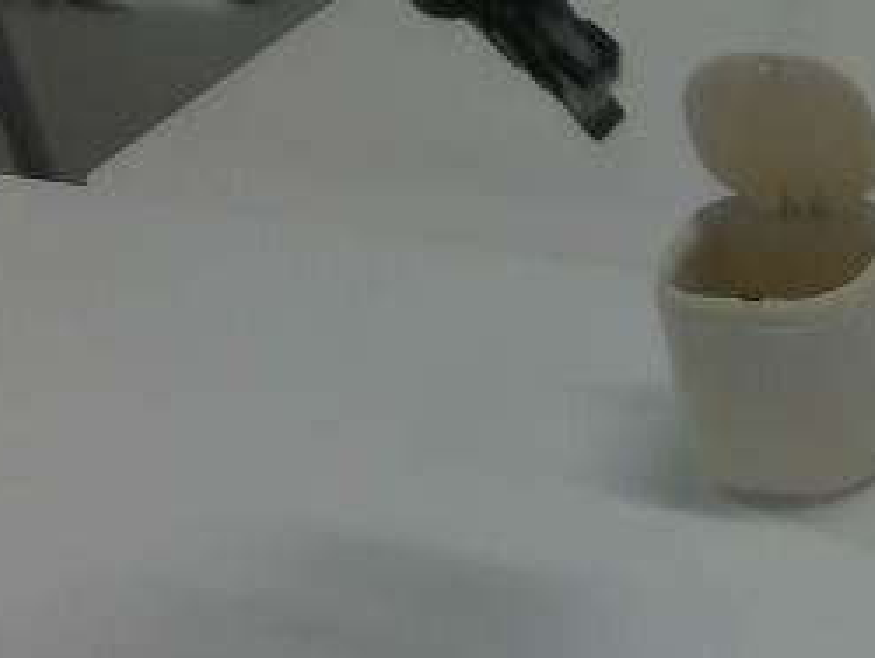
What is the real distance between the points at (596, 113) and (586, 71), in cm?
8.0
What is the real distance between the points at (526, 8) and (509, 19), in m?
0.019
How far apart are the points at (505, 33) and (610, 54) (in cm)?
5.1
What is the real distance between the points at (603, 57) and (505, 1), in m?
0.051
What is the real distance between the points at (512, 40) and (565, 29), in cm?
3.2
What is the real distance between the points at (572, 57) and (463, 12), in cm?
5.4
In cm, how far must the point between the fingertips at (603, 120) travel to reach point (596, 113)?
2.6
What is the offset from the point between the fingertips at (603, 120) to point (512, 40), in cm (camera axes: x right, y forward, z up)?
-3.7, -8.7, 2.6
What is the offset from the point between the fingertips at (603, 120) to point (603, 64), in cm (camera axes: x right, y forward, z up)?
0.6, -9.7, 1.3
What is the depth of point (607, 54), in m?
0.958
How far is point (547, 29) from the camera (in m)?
0.955
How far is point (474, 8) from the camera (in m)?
0.938
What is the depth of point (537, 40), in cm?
95.9
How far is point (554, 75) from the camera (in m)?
1.005
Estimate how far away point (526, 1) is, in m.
0.945
